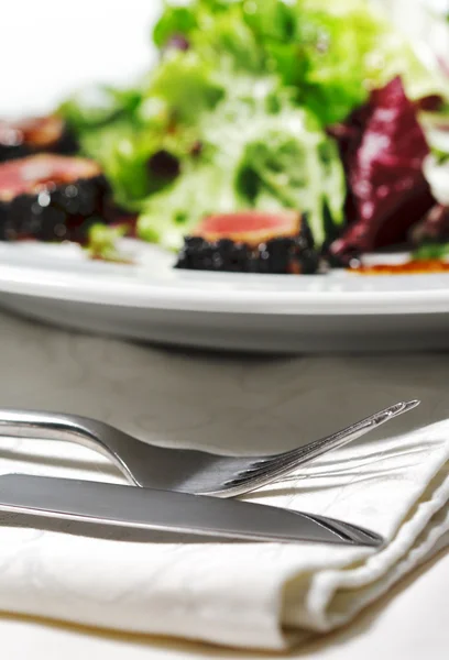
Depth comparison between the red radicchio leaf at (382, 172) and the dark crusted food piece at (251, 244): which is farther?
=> It's the red radicchio leaf.
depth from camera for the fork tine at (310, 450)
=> Looks like 29 cm.
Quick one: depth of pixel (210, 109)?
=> That's 54 cm.
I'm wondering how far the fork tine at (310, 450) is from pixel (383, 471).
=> Just about 2 cm.
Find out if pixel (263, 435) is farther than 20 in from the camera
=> Nope.
